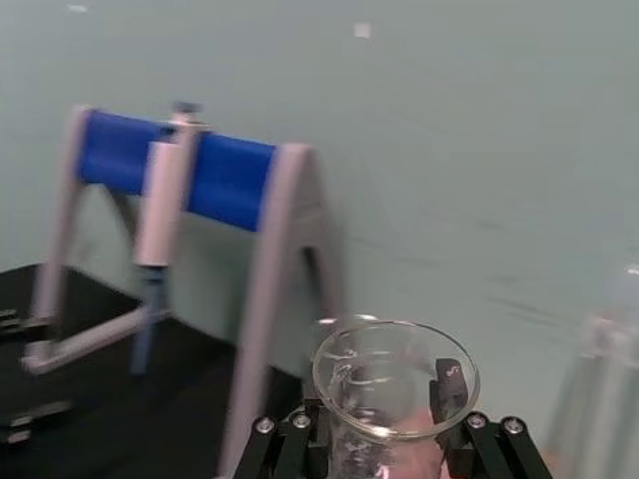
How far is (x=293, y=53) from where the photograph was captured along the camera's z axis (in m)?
0.485

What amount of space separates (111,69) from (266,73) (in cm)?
25.7

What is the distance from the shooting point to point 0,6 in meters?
0.785

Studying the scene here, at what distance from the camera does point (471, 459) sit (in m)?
0.138

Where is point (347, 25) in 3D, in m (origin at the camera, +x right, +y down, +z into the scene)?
(0.024, -0.181, 0.441)

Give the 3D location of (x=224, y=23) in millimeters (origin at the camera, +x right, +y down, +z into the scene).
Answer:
(-94, -215, 529)

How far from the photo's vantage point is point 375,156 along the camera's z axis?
46.1cm

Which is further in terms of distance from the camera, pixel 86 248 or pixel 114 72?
pixel 86 248

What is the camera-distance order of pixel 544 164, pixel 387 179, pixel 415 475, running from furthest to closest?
pixel 387 179 → pixel 544 164 → pixel 415 475

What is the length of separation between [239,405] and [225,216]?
0.147m

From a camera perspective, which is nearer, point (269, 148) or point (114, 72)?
point (269, 148)

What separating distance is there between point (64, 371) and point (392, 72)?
458 mm

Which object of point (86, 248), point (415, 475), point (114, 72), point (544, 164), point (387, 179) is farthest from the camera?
point (86, 248)

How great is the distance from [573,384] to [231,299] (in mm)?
378

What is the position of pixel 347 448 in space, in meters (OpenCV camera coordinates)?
(0.008, 0.055, 0.142)

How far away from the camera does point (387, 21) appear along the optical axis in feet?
1.371

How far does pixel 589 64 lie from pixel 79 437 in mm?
513

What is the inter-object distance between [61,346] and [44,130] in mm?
359

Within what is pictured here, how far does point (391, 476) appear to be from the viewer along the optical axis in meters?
0.140

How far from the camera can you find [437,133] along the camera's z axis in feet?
1.369

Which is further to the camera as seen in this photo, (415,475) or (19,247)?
(19,247)

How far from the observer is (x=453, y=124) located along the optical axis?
0.407m

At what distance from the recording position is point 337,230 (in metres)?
0.509
